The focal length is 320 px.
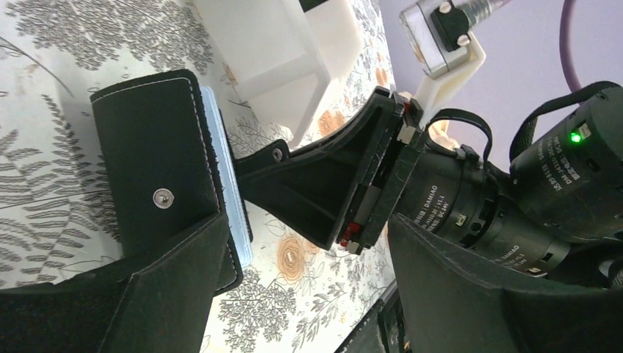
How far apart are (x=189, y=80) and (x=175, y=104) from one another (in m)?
0.012

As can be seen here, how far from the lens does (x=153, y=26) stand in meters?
0.200

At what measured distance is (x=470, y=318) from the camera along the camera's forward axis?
0.073m

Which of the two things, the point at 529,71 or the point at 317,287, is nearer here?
the point at 317,287

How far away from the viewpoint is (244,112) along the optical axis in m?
0.259

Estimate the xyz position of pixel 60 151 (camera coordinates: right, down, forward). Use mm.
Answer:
(-118, -13, 146)

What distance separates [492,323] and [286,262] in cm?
22.2

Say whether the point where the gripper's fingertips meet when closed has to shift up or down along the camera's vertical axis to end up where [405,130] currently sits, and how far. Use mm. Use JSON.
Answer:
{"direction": "up", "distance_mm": 45}

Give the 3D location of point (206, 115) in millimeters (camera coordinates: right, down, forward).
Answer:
(-51, -31, 151)

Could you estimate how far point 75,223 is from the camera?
146 millimetres

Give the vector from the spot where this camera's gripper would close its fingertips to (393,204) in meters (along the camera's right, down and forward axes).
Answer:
(0.048, -0.005, 0.032)

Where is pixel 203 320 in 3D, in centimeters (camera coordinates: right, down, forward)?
(-4.1, 5.2, 11.6)

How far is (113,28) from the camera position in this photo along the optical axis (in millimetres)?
177

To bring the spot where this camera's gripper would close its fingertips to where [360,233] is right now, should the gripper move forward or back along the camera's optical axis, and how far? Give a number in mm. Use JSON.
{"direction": "forward", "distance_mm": 46}

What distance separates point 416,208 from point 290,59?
0.131 meters

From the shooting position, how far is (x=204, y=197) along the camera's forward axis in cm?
14.2

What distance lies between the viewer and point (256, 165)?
0.226 m

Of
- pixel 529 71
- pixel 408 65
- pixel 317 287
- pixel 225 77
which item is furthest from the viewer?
pixel 408 65

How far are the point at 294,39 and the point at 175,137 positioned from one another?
0.383ft

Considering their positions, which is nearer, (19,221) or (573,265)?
(19,221)

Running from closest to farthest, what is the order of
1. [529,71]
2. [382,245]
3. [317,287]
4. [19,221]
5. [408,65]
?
[19,221]
[317,287]
[382,245]
[529,71]
[408,65]

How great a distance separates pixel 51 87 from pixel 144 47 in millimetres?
61

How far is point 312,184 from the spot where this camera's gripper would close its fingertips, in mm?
56

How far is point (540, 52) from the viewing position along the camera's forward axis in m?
0.614

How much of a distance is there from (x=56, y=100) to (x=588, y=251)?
0.297 meters

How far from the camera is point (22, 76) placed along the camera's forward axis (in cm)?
13.9

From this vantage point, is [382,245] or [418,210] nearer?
[418,210]
